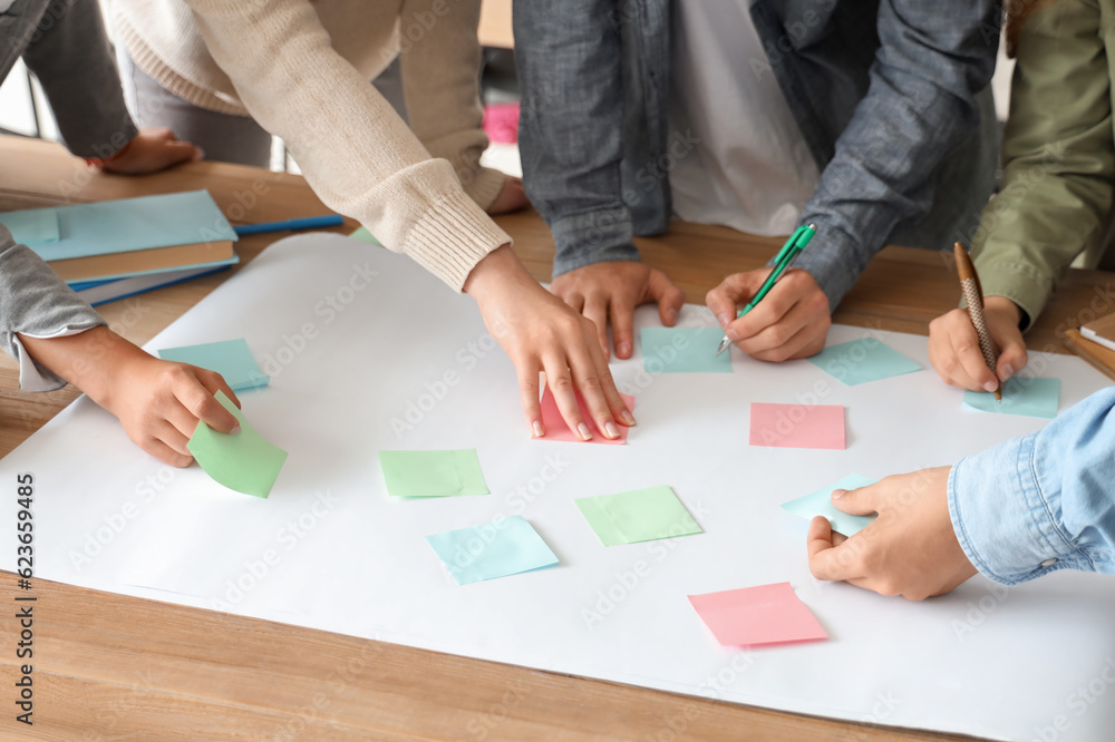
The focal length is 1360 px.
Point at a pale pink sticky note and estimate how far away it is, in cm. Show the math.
Pixel: (757, 616)
Edge pixels: (694, 607), (820, 624)
Apparent size = √((820 − 694)² + (624 − 607)²) = 127 px
Physical size ≈ 8.9 cm
Depth = focal length × physical size / apparent size = 1360 × 8.9 / 127 = 95.3 cm
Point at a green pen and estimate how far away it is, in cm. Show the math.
Pixel: (777, 271)
Edge pixels: (716, 353), (811, 224)
Apparent size = √((811 − 716)² + (353 − 224)²) = 160 px
Physical size ≈ 15.2 cm
Depth = focal length × physical size / apparent size = 1360 × 15.2 / 160 = 129.2 cm
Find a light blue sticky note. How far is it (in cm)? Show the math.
Pixel: (492, 550)
Edge pixels: (435, 553), (549, 547)
Apparent size = √((549 − 435)² + (553 − 547)²) = 114 px
Physical size ≈ 8.3 cm
Depth = focal length × physical size / apparent size = 1360 × 8.3 / 114 = 99.0 cm
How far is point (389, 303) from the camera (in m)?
1.33
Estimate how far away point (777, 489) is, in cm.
108.0
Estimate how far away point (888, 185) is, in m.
1.37
